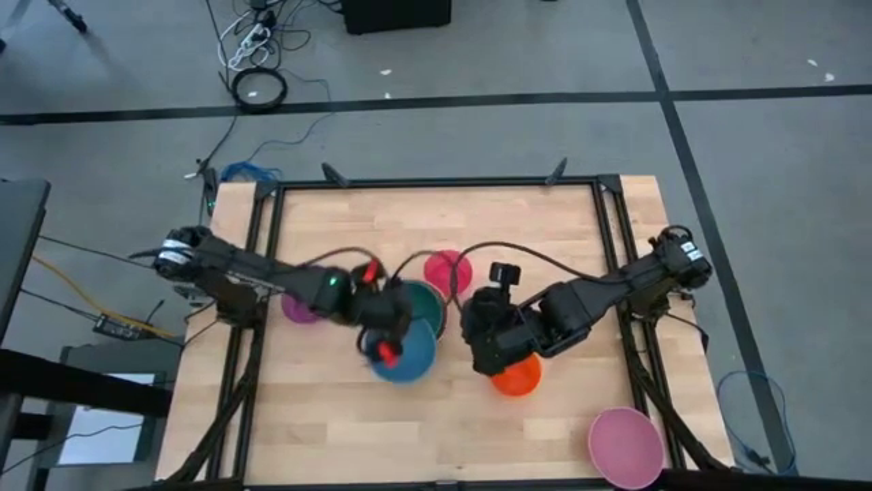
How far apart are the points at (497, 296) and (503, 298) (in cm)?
1.4
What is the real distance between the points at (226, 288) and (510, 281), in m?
0.540
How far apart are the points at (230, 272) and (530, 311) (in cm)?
43.7
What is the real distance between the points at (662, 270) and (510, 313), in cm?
22.1
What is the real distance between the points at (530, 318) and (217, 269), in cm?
46.1
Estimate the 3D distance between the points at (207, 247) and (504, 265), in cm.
45.4
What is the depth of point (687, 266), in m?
0.603
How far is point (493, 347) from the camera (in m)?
0.576
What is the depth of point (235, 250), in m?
0.649
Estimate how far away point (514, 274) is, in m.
0.717
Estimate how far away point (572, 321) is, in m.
0.556
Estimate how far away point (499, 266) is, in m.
0.704
